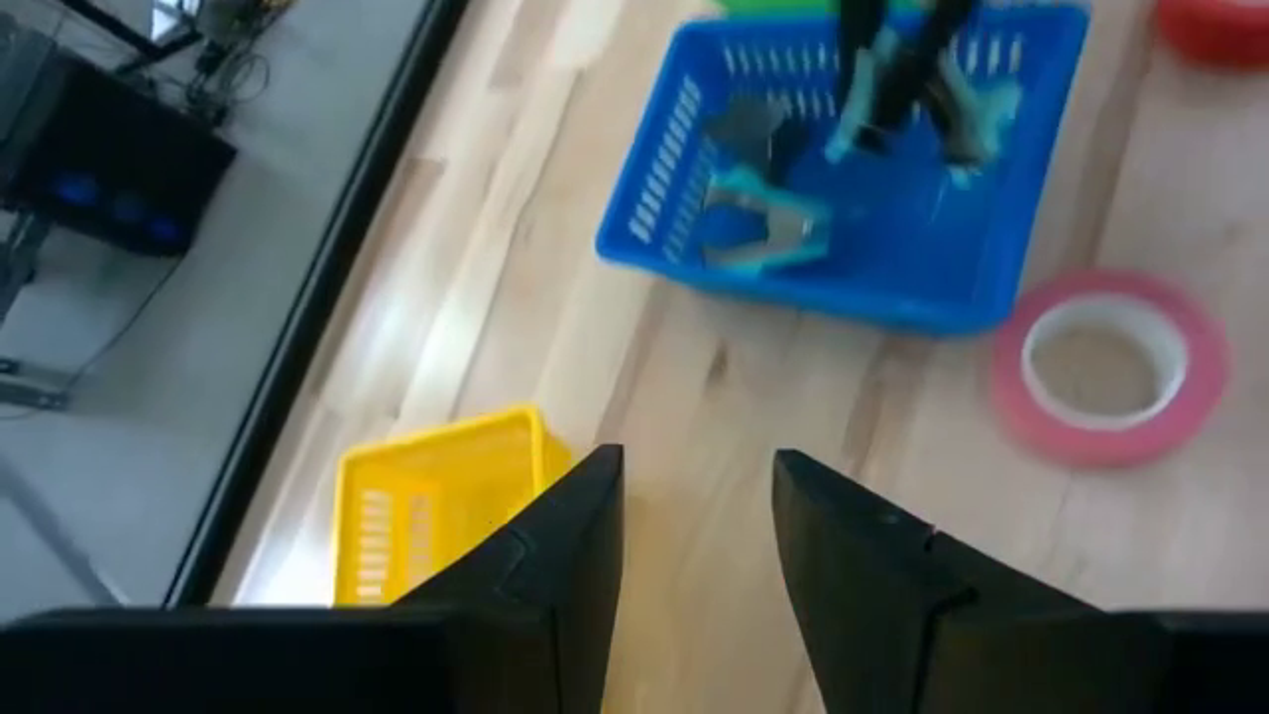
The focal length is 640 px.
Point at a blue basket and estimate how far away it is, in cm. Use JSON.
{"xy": [919, 270], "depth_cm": 26.0}
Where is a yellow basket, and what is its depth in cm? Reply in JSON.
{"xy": [433, 486], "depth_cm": 32.4}
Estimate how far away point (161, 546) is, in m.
1.960
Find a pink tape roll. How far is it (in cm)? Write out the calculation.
Location: (1121, 300)
Endpoints: (1110, 270), (1110, 465)
Apparent span = 465 - 270 = 195 px
True span ~ 6.4 cm
Distance from the camera = focal length * true span / apparent span = 640 * 6.4 / 195 = 21.0 cm
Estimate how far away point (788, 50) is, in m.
0.268
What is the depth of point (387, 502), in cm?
30.9
